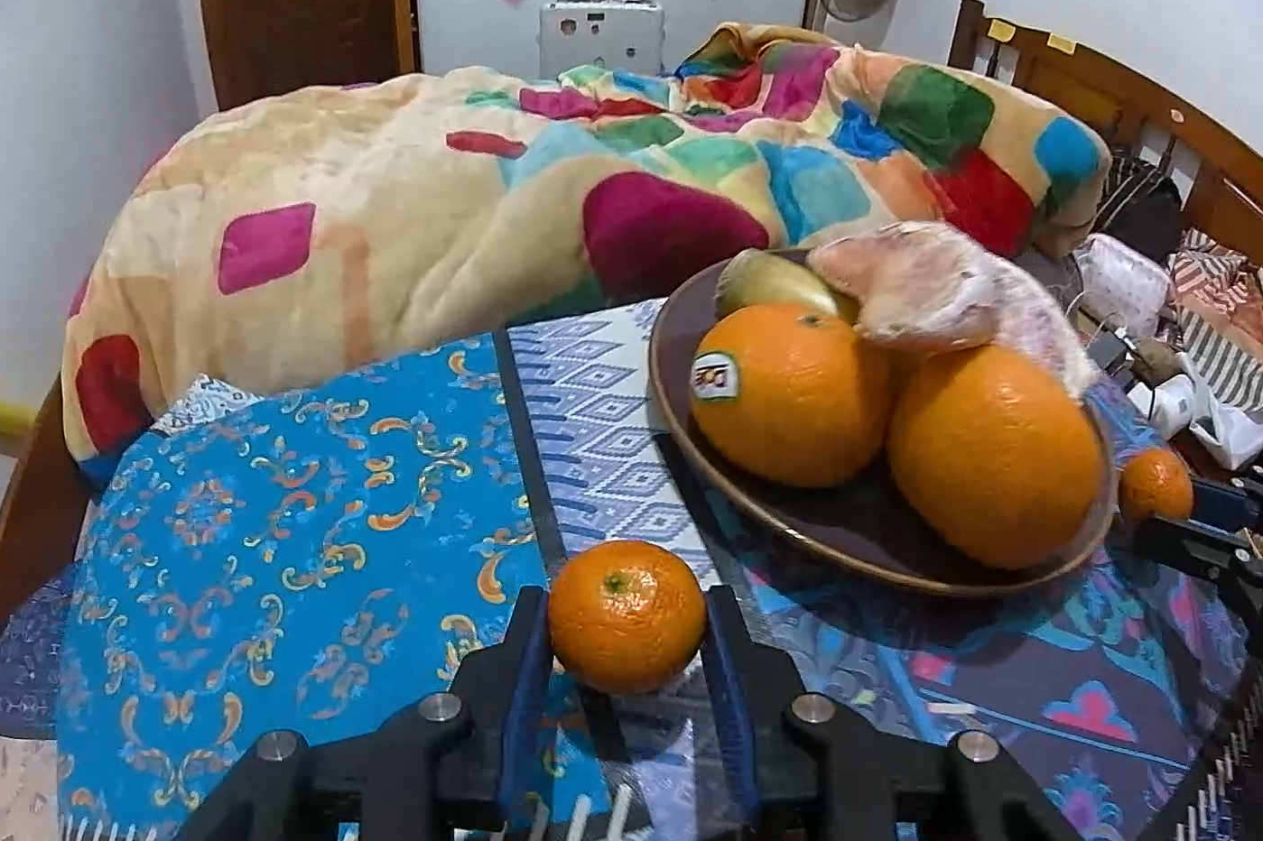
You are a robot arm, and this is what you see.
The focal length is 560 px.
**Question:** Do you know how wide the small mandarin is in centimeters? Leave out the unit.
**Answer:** 3.2

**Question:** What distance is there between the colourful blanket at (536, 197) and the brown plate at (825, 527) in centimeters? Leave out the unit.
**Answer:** 32.5

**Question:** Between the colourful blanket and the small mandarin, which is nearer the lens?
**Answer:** small mandarin

